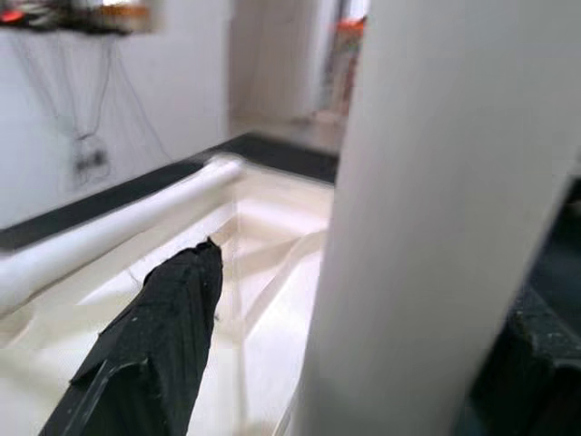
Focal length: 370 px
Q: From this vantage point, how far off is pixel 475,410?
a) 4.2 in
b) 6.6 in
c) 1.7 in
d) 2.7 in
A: d)
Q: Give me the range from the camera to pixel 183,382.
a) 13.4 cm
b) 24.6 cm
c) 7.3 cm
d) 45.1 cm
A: c)
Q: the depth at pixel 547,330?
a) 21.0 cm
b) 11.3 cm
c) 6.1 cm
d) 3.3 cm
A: c)
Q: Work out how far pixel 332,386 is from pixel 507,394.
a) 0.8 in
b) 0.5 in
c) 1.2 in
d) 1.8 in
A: c)
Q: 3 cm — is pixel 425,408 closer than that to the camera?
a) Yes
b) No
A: b)
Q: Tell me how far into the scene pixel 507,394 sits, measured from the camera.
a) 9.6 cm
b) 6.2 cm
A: b)
